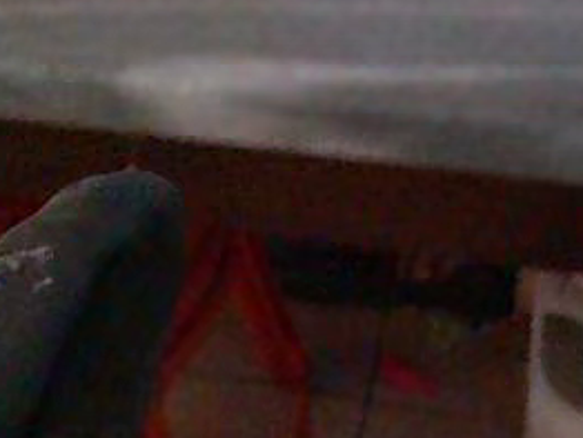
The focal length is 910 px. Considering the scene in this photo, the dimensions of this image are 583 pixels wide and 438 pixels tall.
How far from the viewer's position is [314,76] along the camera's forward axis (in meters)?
0.20

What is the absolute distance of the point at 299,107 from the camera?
0.20m

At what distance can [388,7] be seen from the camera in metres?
0.21

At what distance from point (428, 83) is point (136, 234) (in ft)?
0.40

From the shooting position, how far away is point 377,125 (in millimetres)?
203

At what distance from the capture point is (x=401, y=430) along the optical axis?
0.90 meters

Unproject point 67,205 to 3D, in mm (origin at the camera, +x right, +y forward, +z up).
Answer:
(-21, 89, 1)

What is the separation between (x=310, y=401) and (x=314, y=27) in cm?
74.9

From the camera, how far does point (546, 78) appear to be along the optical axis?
193 millimetres

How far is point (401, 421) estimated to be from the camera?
2.970 ft

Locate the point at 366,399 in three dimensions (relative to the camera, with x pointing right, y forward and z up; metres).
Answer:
(0.075, 0.921, -0.181)

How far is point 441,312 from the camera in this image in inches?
37.92

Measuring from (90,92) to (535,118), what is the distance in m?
0.10

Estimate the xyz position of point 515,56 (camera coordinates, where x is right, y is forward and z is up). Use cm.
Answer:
(5.0, 19.7, 3.6)

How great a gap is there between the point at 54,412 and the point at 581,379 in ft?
2.37

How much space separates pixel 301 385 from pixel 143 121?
2.351 ft

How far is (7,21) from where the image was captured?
22.0 cm

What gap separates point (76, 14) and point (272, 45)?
49 millimetres
